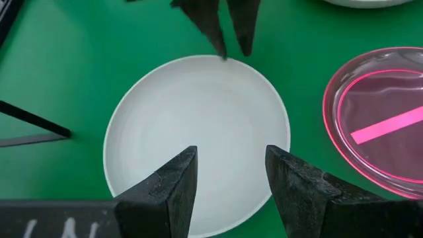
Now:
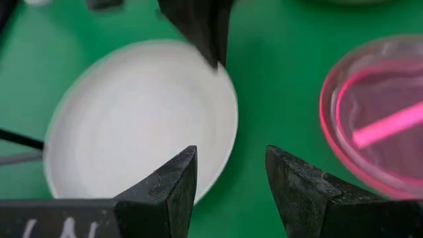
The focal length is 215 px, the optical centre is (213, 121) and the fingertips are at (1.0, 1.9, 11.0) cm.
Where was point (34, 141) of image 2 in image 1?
[57, 126]
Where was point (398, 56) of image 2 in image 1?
[398, 64]
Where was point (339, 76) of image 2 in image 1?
[342, 78]
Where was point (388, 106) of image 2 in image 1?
[385, 109]
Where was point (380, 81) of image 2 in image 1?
[380, 85]
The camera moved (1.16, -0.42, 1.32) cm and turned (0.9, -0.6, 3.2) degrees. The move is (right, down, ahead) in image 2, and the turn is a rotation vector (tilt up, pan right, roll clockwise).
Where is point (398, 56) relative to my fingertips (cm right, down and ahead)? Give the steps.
Same point in image 1: (398, 64)
Lens distortion: small
Corrected for the turn = (398, 64) rotated by (-0.9, 0.6, -3.2) degrees = (398, 57)
Disparity in y = 57 - 56 = 1 px, too small to triangulate
Depth: about 21.6 cm
Right of the camera: about 18.9 cm
Down from the camera: about -6.6 cm
Offset = (right, down, depth) - fingertips = (18.9, -6.6, 21.6) - (1.0, 1.9, 11.0) = (17.9, -8.5, 10.6) cm
Is that point where the fingertips would close? no
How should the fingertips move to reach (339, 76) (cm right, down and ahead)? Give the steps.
Same point in image 1: (342, 78)
Lens distortion: small
Corrected for the turn = (342, 78) rotated by (-0.9, 0.6, -3.2) degrees = (342, 74)
Disparity in x = 342 - 339 = 3 px, too small to triangulate
Depth: about 22.3 cm
Right of the camera = (x - centre x) * depth / focal length = (339 - 213) * 22.3 / 215 = 13.1 cm
Down from the camera = (y - centre y) * depth / focal length = (76 - 121) * 22.3 / 215 = -4.7 cm
Offset = (right, down, depth) - fingertips = (13.1, -4.7, 22.3) - (1.0, 1.9, 11.0) = (12.1, -6.6, 11.3) cm
Is that point where the fingertips would close? no
